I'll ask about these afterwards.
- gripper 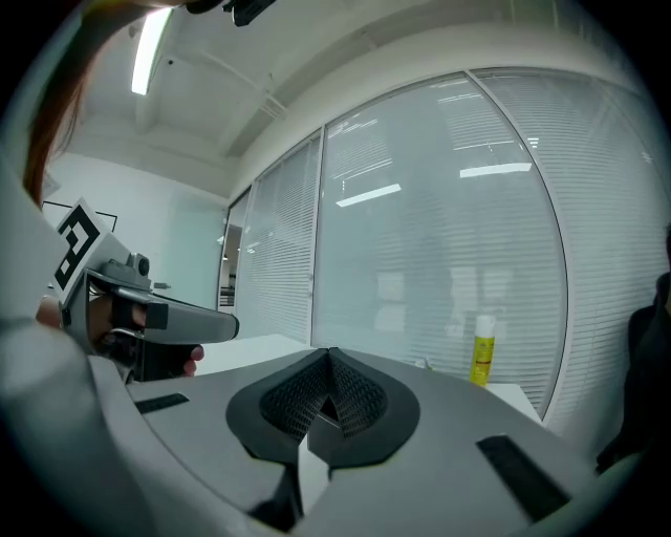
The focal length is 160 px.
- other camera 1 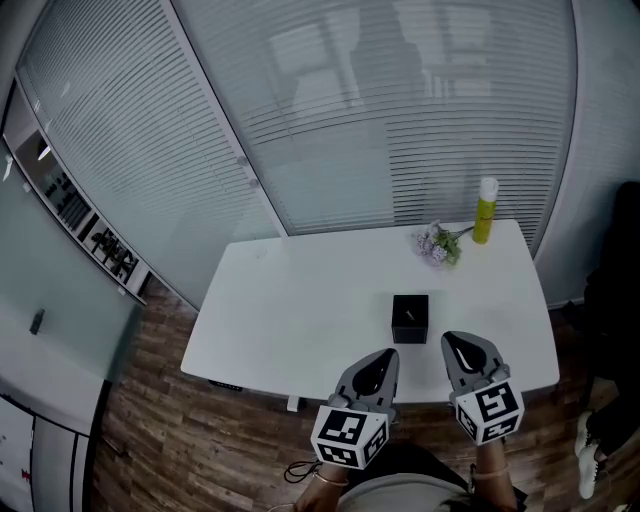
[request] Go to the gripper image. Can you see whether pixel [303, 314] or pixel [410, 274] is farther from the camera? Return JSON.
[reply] {"estimate": "pixel [303, 314]"}
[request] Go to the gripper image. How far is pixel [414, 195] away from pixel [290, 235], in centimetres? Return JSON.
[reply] {"estimate_cm": 77.5}
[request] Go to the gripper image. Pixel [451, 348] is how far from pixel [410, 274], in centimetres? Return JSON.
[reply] {"estimate_cm": 30.7}
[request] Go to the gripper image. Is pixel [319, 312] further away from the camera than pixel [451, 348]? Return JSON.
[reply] {"estimate": true}
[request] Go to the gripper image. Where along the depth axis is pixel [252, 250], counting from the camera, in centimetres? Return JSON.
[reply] {"estimate_cm": 136.6}
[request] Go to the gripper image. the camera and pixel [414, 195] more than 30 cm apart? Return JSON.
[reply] {"estimate": true}
